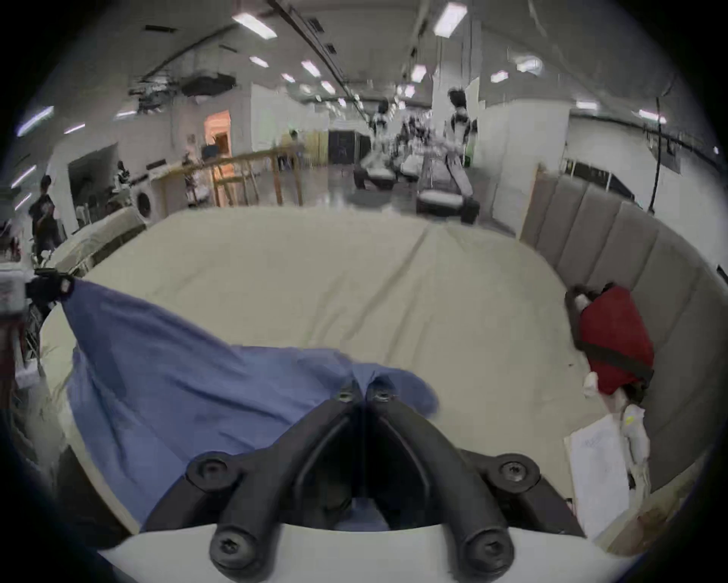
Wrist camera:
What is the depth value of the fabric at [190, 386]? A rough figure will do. Depth: 0.2 metres.
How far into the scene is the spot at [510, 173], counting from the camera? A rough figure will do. Maybe 2.1 metres.
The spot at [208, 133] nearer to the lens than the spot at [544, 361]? no
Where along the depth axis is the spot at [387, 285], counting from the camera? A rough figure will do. Maybe 0.5 metres.
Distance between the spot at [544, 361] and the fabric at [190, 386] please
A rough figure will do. They're about 0.6 metres apart.
